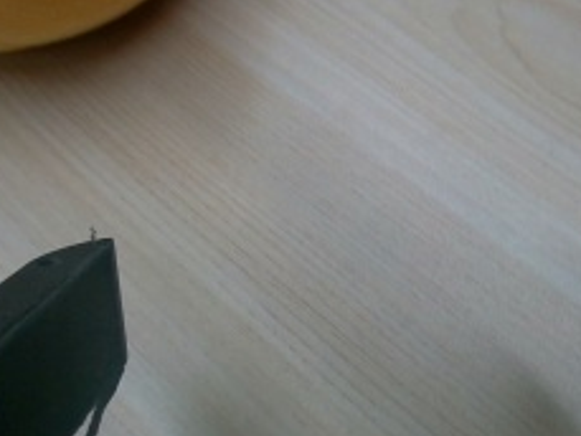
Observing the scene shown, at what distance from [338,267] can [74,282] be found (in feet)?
0.223

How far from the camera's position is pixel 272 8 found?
6.70 inches

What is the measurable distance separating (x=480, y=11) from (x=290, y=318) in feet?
0.361

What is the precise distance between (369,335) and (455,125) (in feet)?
0.204

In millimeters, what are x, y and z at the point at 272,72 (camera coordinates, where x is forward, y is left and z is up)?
(159, 5, 42)

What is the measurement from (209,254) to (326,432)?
49 mm

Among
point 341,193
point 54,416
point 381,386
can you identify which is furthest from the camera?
point 341,193

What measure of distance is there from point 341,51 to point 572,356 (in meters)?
0.102

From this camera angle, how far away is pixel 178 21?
0.171 metres

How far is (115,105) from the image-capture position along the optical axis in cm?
15.8

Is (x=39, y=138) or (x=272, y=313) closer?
(x=272, y=313)

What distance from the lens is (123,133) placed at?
0.503 ft

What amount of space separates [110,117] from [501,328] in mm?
115

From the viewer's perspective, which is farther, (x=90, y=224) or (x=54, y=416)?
(x=90, y=224)

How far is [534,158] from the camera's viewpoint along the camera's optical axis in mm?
138

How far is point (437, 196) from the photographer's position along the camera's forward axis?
0.136 metres

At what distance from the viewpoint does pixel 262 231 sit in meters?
0.136

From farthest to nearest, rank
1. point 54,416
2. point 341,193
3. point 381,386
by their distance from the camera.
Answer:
point 341,193 > point 381,386 > point 54,416

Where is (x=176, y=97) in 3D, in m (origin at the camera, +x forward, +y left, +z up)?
(0.157, 0.031, 0.034)

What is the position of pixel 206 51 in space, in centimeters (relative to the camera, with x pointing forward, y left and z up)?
(16.4, 2.4, 4.9)

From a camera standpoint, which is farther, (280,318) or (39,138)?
(39,138)

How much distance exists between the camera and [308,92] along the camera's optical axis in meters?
0.154

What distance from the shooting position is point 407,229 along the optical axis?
13.3cm
